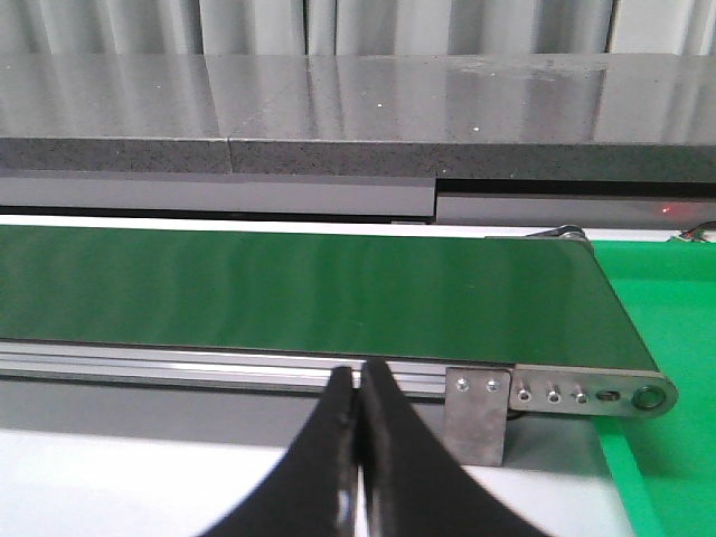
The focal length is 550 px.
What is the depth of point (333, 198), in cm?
59.8
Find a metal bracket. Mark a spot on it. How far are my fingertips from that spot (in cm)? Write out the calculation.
Where the fingertips would meet: pixel (365, 405), depth ≈ 11.7 cm
Metal bracket: pixel (476, 392), depth ≈ 28.8 cm
Forward = object depth - fingertip depth = 28.8 - 11.7 = 17.1 cm
Right of the fingertips ≈ 5.9 cm
Down from the fingertips ≈ 3.9 cm
Straight-line distance = sqrt(forward^2 + right^2 + down^2) = sqrt(17.1^2 + 5.9^2 + 3.9^2) = 18.5 cm
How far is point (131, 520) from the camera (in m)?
0.289
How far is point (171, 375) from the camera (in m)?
0.314
